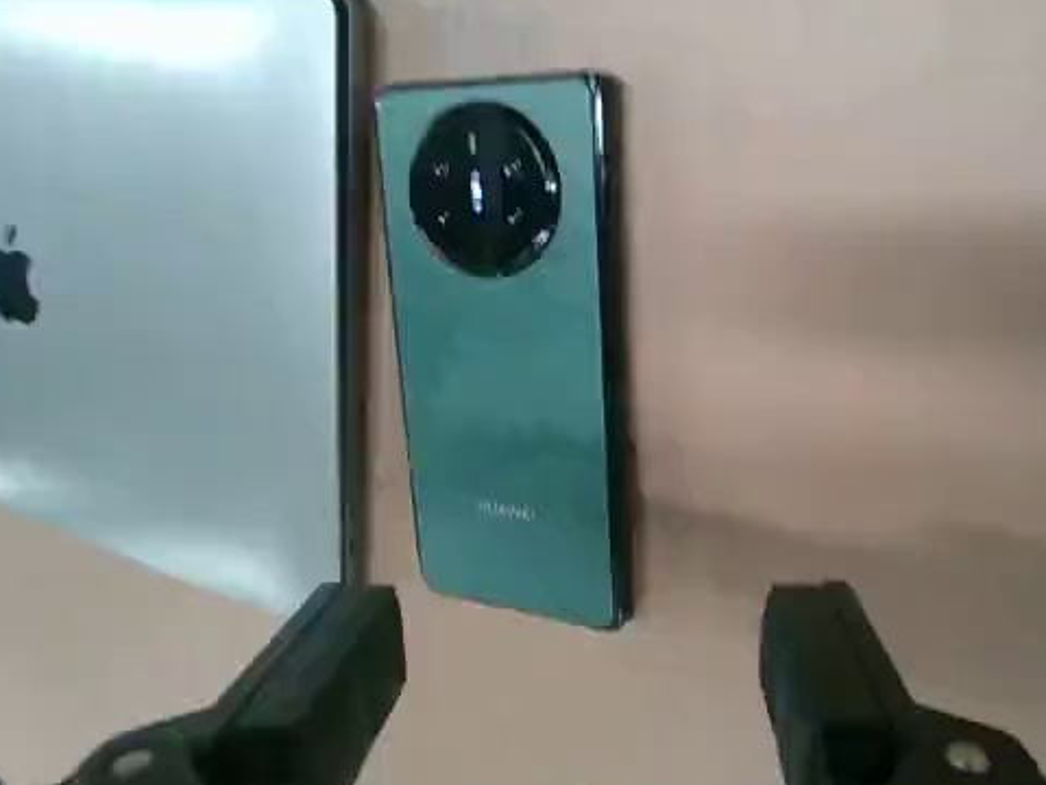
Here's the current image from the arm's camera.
End to end, the model phone spans about sixteen centimetres.
From the lens, the model phone is about twenty-four centimetres away.
